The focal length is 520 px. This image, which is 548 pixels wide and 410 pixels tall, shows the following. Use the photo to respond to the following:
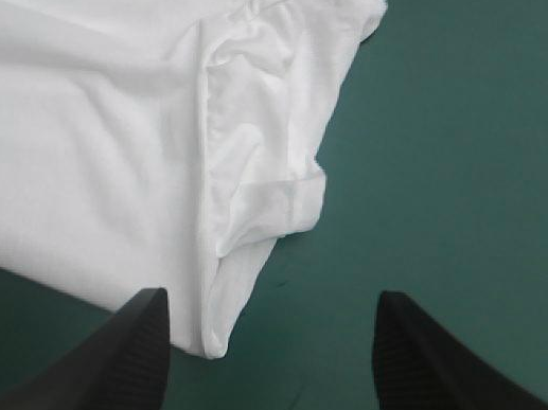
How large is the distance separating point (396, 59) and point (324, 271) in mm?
166

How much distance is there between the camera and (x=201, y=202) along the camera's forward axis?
1.047 ft

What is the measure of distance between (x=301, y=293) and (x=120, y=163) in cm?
14.7

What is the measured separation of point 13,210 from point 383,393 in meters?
0.286

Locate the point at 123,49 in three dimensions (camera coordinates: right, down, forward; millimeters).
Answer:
(-103, -107, 355)

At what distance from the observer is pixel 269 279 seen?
34.8cm

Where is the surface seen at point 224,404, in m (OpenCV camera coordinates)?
(-0.031, 0.124, 0.330)

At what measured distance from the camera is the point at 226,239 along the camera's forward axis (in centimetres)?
31.8

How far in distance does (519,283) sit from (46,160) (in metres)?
0.325

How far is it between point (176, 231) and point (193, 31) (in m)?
0.137

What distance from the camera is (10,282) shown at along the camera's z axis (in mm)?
332

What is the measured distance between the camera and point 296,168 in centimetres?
35.1

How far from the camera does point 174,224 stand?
13.49 inches

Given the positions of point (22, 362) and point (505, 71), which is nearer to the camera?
point (22, 362)

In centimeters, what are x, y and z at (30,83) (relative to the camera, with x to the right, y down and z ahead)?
(-16.3, -8.2, 34.8)

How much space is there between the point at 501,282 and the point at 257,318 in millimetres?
167

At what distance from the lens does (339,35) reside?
37.5cm

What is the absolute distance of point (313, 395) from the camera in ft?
1.100

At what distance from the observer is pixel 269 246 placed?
1.147 ft
